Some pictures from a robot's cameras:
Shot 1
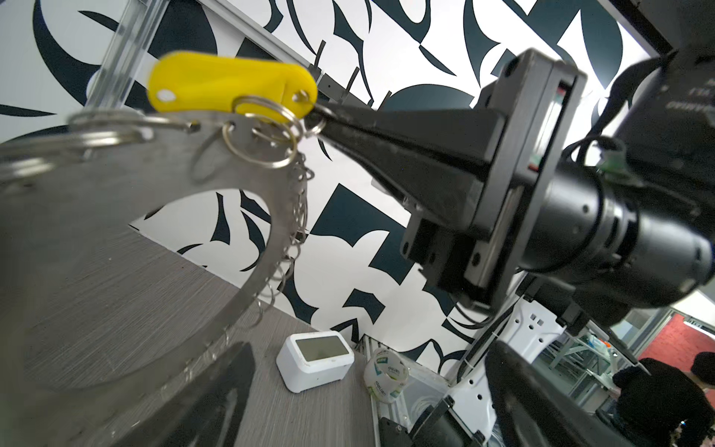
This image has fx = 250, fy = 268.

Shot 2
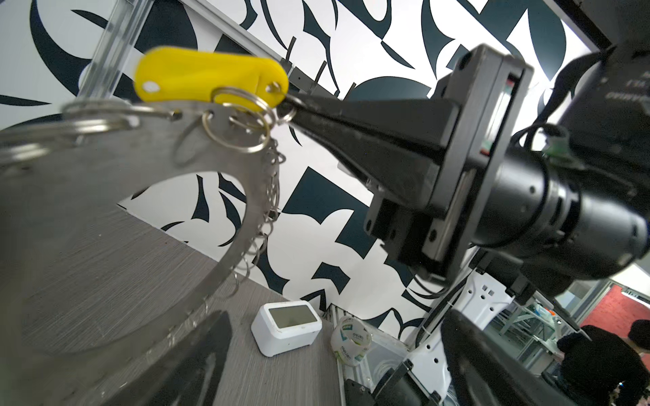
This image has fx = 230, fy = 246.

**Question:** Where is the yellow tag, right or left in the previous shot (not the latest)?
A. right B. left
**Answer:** B. left

